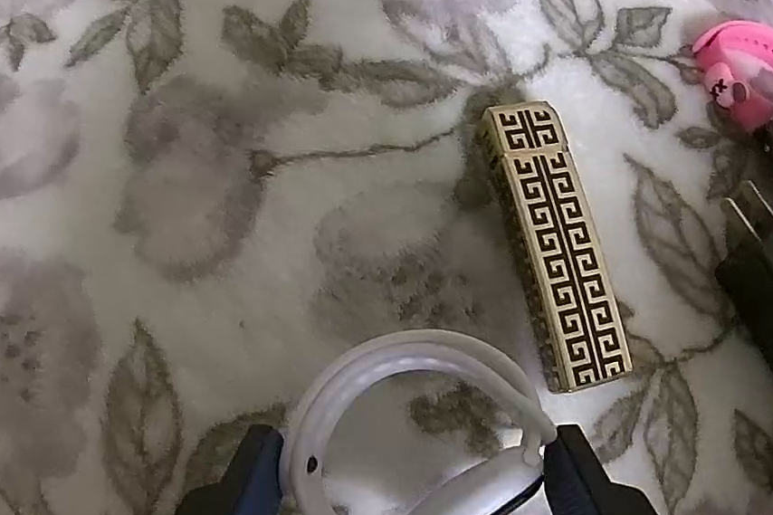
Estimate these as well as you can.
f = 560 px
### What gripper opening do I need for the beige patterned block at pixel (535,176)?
around 2.3 cm

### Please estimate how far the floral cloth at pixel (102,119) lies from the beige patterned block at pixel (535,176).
around 13.4 cm

